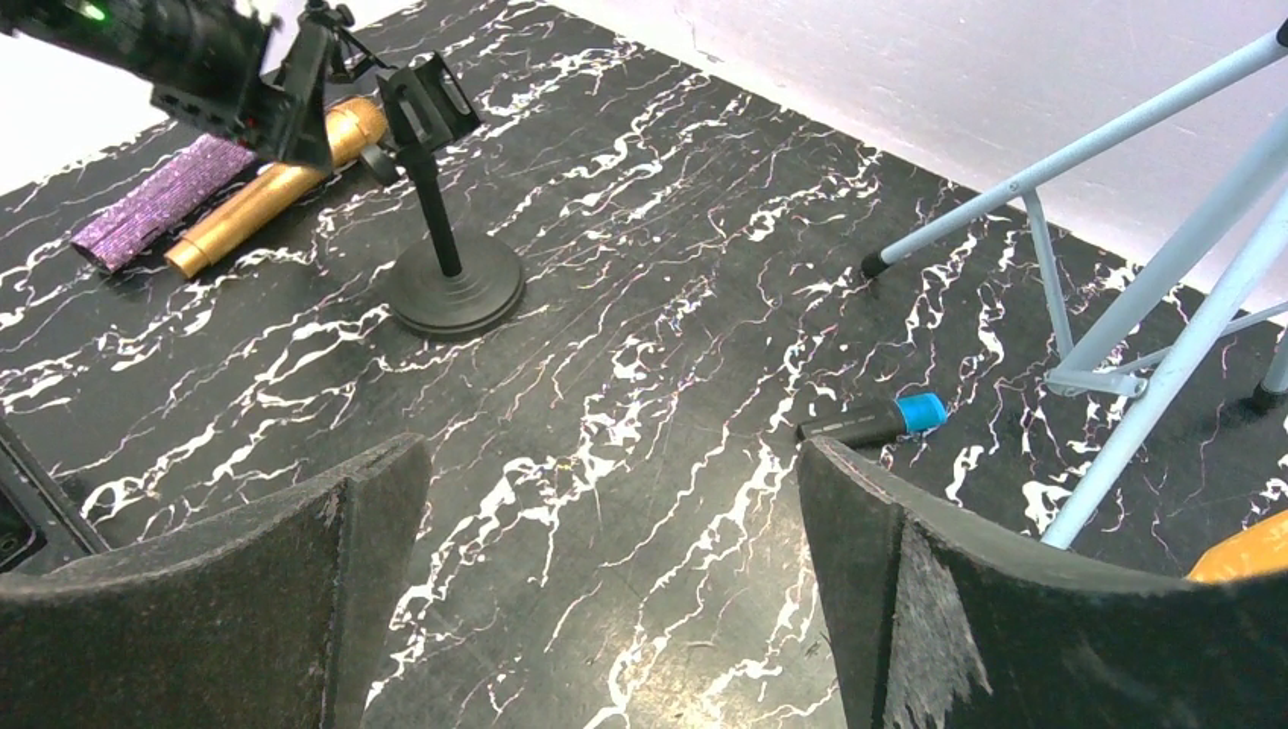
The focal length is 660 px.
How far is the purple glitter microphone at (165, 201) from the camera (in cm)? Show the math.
Real span: about 4.3 cm
Edge pixels: (147, 179), (180, 220)
Apparent span = sqrt((180 - 147)^2 + (220 - 179)^2) = 53 px
Depth = focal length * real span / apparent span = 660 * 4.3 / 53 = 53.5 cm
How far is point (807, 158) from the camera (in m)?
0.662
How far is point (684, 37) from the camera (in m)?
0.765
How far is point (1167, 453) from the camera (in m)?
0.471
